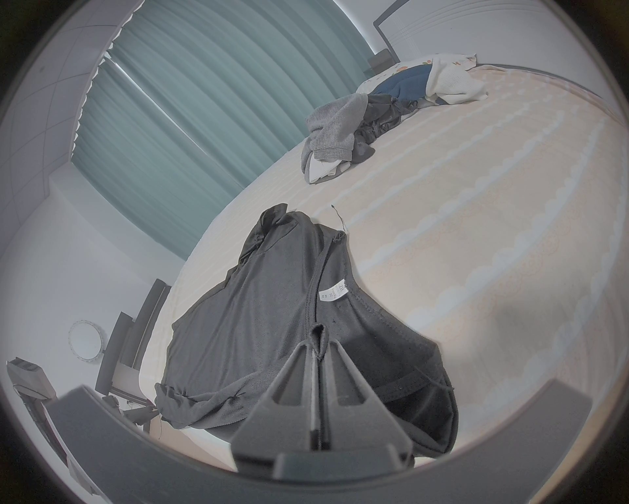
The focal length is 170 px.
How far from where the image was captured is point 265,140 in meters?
1.309

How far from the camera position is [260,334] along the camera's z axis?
198 mm

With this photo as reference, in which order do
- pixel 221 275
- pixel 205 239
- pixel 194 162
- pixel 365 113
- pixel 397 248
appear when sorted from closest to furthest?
pixel 397 248 < pixel 365 113 < pixel 221 275 < pixel 205 239 < pixel 194 162

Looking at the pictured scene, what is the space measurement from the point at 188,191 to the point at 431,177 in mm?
2098

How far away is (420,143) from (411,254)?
23.1cm

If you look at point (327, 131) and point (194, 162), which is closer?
point (327, 131)

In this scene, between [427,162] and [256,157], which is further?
[256,157]

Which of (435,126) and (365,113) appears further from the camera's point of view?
(365,113)

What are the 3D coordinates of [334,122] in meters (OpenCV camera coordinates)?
(0.042, -0.264, 0.295)

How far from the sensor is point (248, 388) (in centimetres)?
15.2

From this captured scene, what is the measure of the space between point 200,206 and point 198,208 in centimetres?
2.8

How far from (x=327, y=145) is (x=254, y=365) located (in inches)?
14.97

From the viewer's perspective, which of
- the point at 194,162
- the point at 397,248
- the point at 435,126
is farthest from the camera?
the point at 194,162

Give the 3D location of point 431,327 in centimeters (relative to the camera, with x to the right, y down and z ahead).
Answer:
(8.6, 5.5, 10.3)

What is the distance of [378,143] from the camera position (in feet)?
1.080

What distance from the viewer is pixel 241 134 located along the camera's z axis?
4.074 ft

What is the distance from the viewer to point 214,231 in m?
0.923

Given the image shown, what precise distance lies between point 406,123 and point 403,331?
0.449 metres

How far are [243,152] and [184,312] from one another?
4.745ft

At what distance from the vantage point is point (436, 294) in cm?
11.5

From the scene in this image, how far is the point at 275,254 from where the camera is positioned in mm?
294

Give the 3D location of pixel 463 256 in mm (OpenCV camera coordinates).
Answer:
(126, 4, 115)

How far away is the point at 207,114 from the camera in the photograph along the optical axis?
105.7 cm
